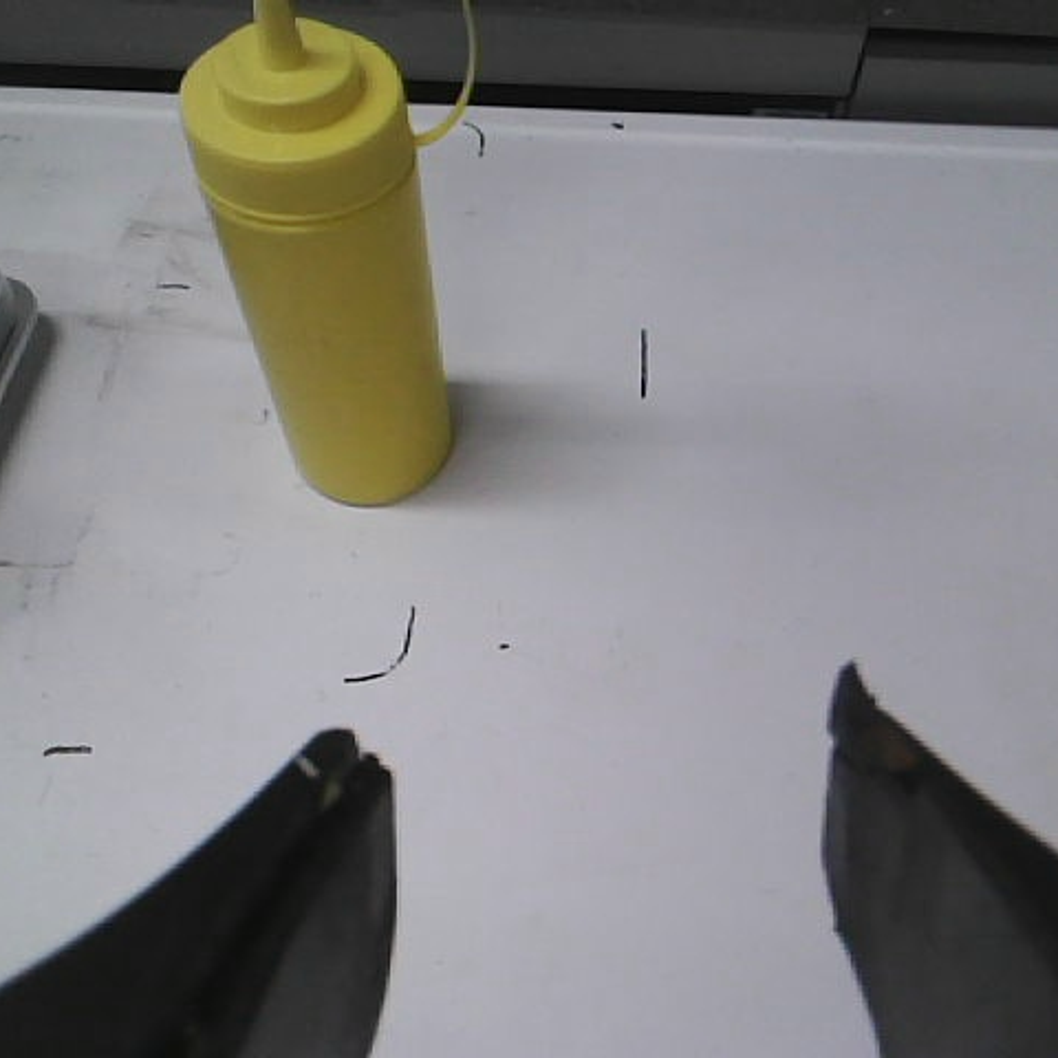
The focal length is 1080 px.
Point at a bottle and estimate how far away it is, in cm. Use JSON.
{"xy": [303, 142], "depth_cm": 28.5}
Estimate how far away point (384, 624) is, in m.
0.388
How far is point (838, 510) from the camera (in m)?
0.420
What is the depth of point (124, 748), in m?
0.360
